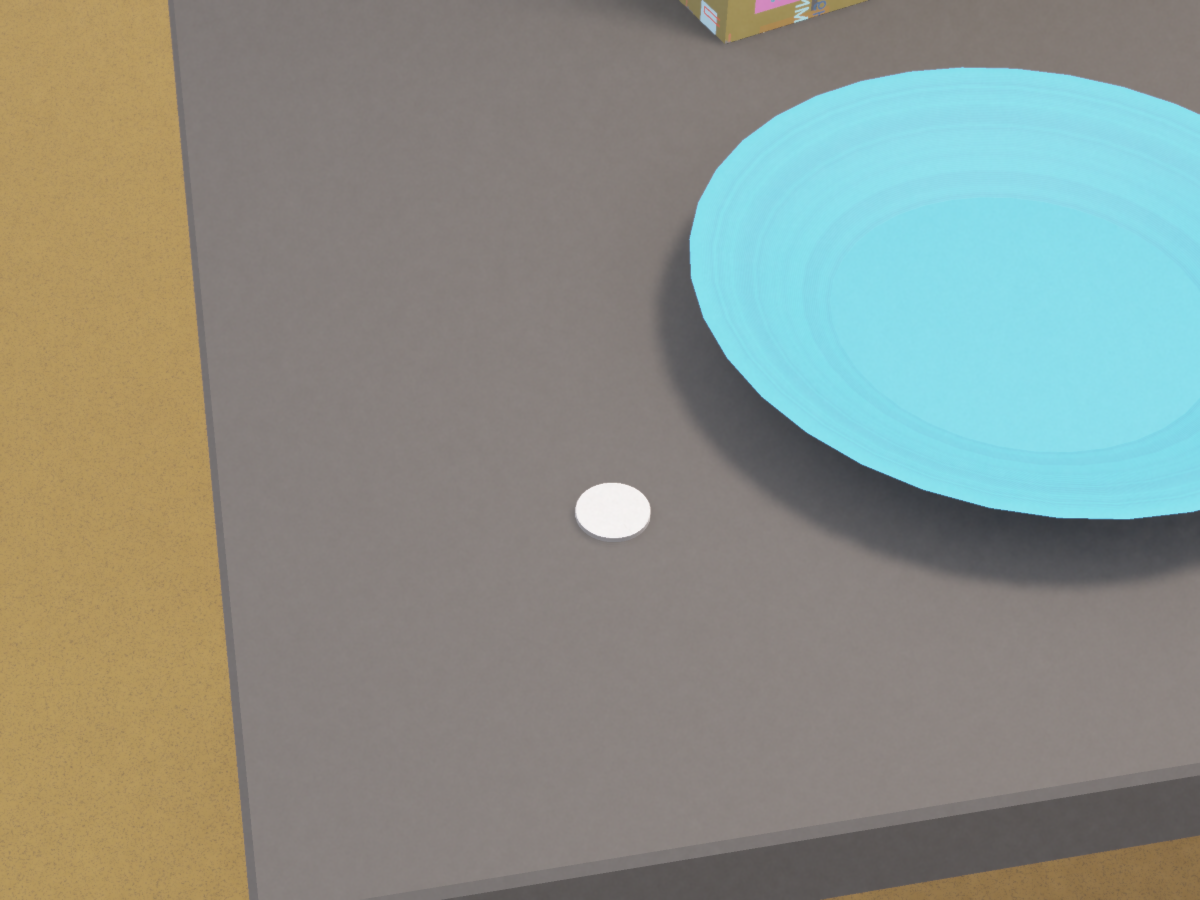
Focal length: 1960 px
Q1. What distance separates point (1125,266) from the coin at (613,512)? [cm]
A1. approximately 17.6 cm

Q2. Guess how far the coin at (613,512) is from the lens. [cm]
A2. approximately 49.1 cm

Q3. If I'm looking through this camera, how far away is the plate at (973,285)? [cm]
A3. approximately 55.3 cm

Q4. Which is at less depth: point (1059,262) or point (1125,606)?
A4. point (1125,606)

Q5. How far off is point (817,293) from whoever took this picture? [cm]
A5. approximately 54.6 cm

